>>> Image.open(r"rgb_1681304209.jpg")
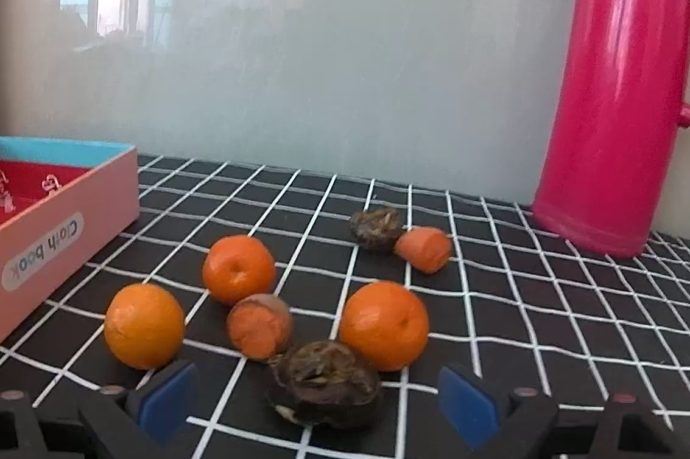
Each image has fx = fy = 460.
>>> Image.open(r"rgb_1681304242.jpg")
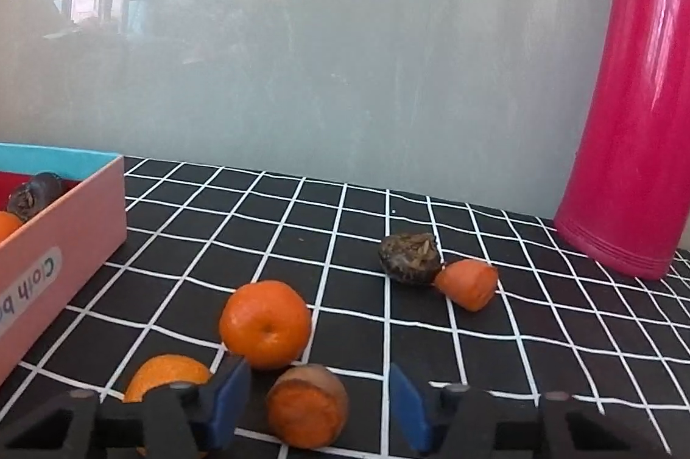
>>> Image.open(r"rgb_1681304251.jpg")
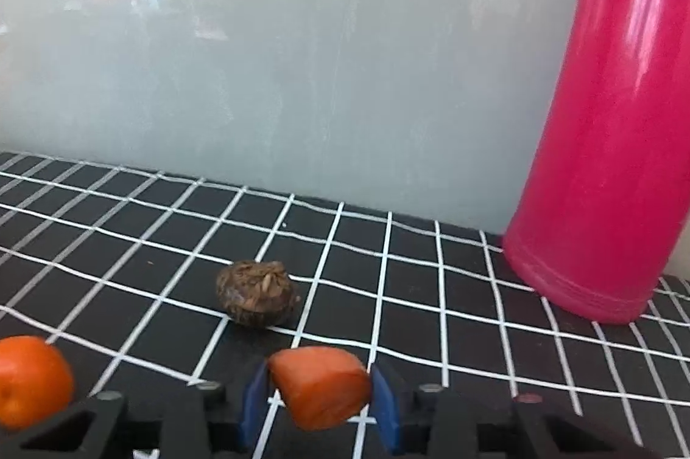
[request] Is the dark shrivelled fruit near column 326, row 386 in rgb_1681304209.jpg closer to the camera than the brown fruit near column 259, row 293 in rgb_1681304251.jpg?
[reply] Yes
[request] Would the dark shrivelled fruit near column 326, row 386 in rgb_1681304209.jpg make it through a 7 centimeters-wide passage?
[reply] Yes
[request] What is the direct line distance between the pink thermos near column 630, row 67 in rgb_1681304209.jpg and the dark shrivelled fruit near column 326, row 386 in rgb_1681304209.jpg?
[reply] ~38.0 centimeters
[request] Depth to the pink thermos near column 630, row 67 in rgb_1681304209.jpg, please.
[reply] ~31.0 centimeters
